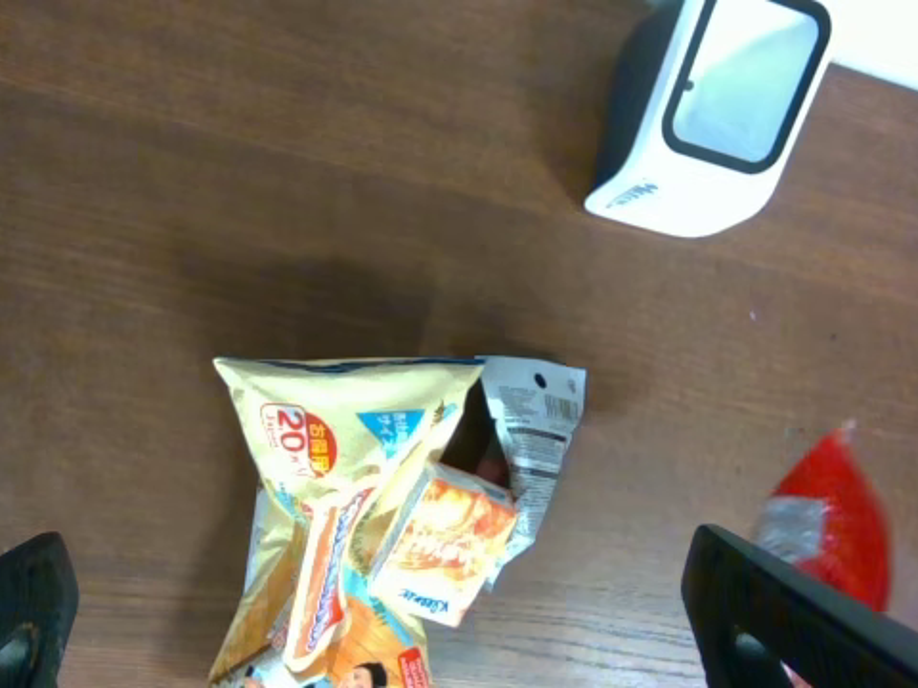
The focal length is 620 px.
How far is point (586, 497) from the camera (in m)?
0.386
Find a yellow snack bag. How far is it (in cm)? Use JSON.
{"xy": [347, 421], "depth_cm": 28.5}
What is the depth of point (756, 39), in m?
0.313
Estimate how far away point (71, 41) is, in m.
0.325
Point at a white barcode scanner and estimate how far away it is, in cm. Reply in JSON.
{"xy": [723, 58], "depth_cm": 31.4}
